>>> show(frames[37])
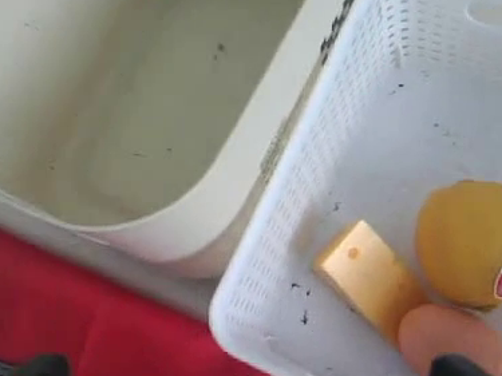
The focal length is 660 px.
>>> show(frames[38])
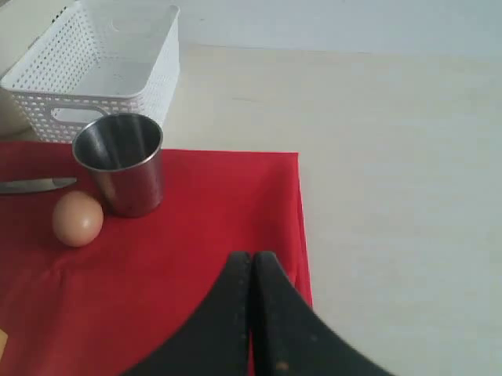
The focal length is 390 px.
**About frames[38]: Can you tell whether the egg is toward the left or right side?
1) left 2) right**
1

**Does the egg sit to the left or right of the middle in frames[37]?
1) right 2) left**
1

